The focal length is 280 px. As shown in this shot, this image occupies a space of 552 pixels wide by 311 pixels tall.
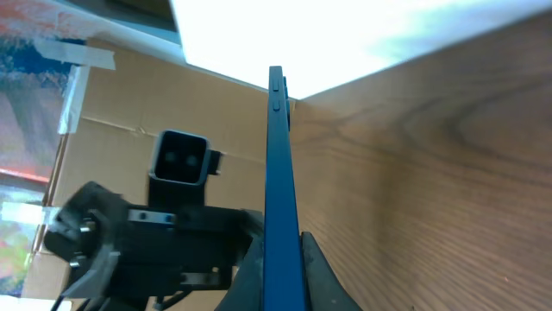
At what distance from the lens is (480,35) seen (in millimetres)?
297

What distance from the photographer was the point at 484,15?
10.82 inches

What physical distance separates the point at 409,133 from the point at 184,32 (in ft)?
1.665

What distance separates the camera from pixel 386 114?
421 millimetres

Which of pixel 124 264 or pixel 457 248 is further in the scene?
pixel 457 248

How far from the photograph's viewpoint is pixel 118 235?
0.137 metres

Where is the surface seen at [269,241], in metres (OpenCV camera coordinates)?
(-0.001, 0.022, 0.069)

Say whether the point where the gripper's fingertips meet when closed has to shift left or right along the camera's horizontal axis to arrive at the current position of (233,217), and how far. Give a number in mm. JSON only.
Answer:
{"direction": "left", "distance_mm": 34}

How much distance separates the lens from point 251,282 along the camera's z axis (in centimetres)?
6.5

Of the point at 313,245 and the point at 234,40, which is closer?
the point at 313,245

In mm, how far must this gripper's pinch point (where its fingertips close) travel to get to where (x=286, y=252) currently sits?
30

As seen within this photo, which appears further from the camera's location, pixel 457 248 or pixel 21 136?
pixel 21 136

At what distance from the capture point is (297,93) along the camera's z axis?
81.0 centimetres

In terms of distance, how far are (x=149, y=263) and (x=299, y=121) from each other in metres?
0.650

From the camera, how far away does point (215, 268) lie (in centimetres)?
23.4

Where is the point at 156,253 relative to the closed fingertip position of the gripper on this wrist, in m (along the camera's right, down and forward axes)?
(-0.089, 0.041, 0.118)

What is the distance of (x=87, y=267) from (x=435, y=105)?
368 millimetres

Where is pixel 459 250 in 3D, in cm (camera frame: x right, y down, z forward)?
(17.3, 9.0, 25.8)

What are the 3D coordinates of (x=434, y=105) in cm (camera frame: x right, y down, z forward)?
(19.4, -5.8, 33.5)

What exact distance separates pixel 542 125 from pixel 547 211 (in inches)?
2.68

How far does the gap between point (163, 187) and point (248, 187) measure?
0.633 metres

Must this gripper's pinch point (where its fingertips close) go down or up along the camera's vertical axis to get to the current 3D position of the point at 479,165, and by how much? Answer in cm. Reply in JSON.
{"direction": "up", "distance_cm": 2.4}

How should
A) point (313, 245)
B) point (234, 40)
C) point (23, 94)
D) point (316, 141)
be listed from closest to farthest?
point (313, 245) < point (234, 40) < point (316, 141) < point (23, 94)

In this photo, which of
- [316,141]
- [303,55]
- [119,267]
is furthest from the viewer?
[316,141]

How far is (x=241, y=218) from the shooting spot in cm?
24.3

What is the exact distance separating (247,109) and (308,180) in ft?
1.064

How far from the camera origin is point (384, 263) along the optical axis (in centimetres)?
34.5
